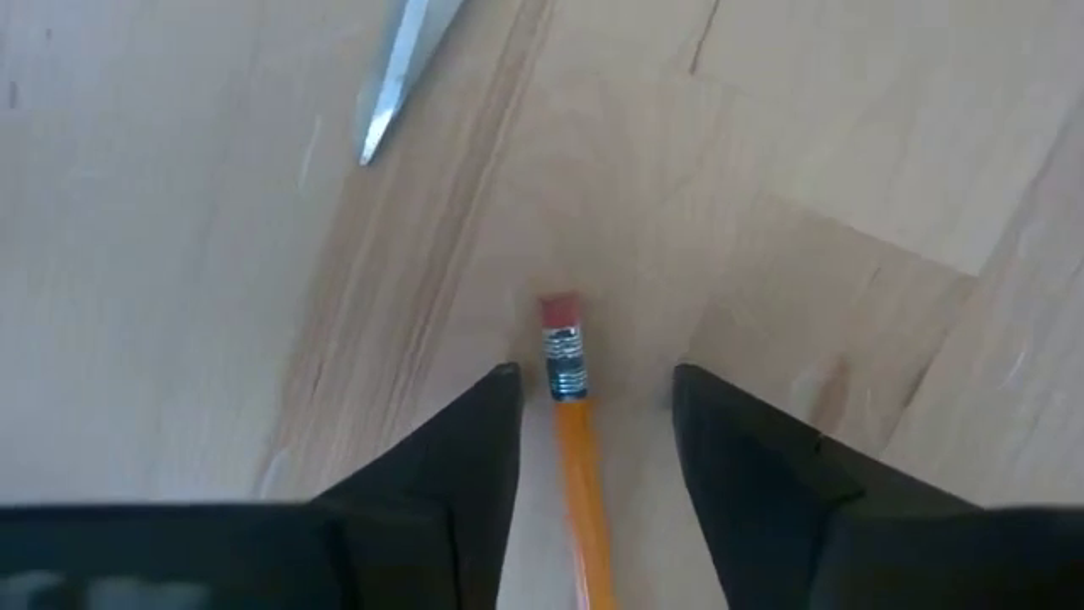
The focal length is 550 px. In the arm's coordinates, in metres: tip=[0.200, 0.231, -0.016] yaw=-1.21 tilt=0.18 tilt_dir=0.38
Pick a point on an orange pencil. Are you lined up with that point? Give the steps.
Orange pencil: at (576, 436)
Where the gripper would land: (595, 396)
Gap right in the picture ≈ -0.004 m
Gap up in the picture ≈ -0.006 m
Picture right, in the arm's axes = (cos(yaw), sin(yaw)) = (cos(-1.21), sin(-1.21)) = (0.353, -0.936)
Picture up, in the arm's axes = (-sin(yaw), cos(yaw)) = (0.936, 0.353)
Move = gap right × picture right + gap up × picture up = -0.004 × (0.353, -0.936) + (-0.006) × (0.936, 0.353) = (-0.007, 0.002) m
Goal = tip + move = (0.200, 0.231) + (-0.007, 0.002) = (0.193, 0.233) m
Length of the move = √((-0.007)² + 0.002²) = 0.007 m
Lined up (within 0.02 m)? 0.007 < 0.02, so yes
